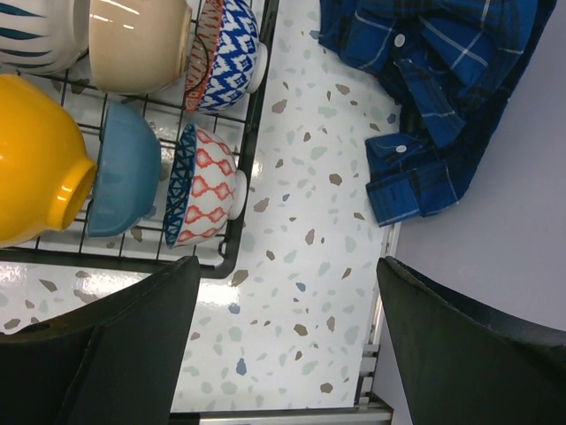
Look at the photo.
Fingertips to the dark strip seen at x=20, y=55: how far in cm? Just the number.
26.3
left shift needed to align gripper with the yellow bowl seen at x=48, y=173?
Yes.
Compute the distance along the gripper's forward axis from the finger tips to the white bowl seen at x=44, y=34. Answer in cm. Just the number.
18.0
